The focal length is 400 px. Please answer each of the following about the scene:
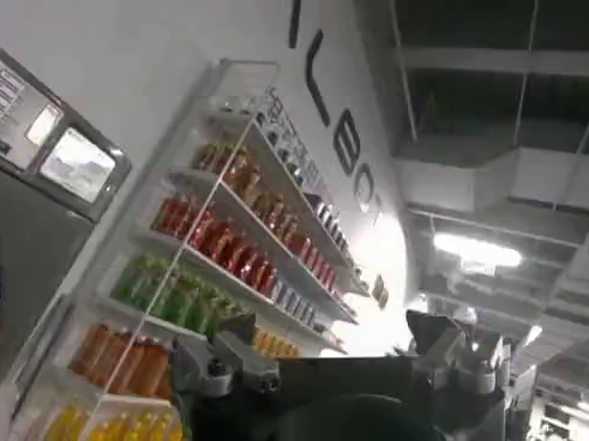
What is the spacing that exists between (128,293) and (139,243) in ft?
0.639

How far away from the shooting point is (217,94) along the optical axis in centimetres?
174.1

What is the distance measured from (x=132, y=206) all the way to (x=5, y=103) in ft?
3.693

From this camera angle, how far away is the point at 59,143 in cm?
54.0

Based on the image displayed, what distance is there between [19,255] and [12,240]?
2.4 cm

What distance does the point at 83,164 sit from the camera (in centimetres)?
57.4

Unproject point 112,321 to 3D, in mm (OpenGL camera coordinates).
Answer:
(-675, -377, -1501)

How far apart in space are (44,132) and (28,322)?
0.264 meters

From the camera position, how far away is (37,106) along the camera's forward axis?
0.508 meters

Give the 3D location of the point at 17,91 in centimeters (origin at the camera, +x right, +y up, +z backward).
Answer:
(-32.6, 15.1, -48.5)

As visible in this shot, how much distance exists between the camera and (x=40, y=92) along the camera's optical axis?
1.668 ft

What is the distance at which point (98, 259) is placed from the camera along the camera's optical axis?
1522mm

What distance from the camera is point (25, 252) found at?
53.7cm

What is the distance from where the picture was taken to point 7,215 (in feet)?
1.664

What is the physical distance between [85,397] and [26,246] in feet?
3.443

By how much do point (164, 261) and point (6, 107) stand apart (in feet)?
3.793

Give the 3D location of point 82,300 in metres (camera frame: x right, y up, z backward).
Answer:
(-0.767, -0.289, -1.470)

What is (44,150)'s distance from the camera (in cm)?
52.5
